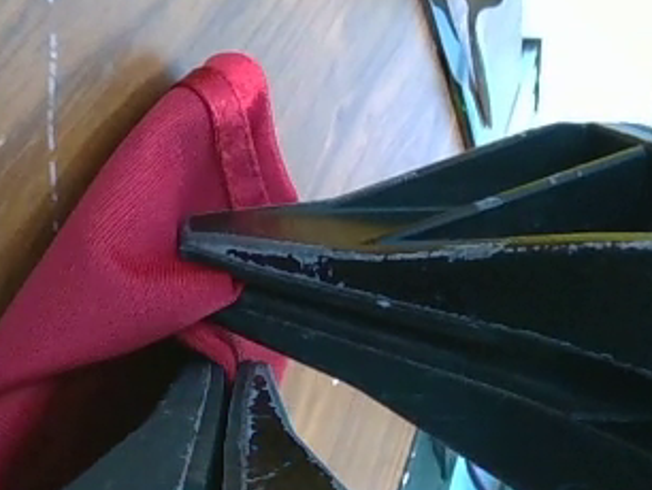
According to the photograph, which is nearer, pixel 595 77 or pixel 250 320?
pixel 250 320

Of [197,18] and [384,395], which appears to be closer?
[384,395]

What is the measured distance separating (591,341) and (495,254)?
16mm

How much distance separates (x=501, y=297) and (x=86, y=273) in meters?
0.063

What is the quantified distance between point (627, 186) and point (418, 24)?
0.223 meters

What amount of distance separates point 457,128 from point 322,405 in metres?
0.221

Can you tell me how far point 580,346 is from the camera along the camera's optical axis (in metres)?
0.107

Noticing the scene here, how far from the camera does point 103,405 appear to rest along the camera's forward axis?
0.148m

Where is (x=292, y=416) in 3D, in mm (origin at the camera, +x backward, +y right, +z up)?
(-267, -11, -55)

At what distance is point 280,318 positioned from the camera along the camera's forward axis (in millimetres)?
136

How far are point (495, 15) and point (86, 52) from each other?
43.3cm

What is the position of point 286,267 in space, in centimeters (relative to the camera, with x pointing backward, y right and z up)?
(-13.4, -0.7, -0.4)

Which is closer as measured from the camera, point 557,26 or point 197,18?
point 197,18

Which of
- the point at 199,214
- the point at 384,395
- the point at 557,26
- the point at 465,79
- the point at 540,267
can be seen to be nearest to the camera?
the point at 540,267

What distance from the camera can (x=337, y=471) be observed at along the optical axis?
1.080 feet

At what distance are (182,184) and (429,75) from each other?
0.831ft

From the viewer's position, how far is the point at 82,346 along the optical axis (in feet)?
0.415

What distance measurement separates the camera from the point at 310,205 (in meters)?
0.154

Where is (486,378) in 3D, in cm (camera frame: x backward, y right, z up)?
(-11.8, 2.2, -1.9)

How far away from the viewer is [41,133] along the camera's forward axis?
0.425 feet

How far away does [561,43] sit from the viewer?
0.754 metres

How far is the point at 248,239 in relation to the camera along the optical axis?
137mm

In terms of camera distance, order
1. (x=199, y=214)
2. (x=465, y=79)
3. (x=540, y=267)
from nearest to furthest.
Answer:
(x=540, y=267), (x=199, y=214), (x=465, y=79)
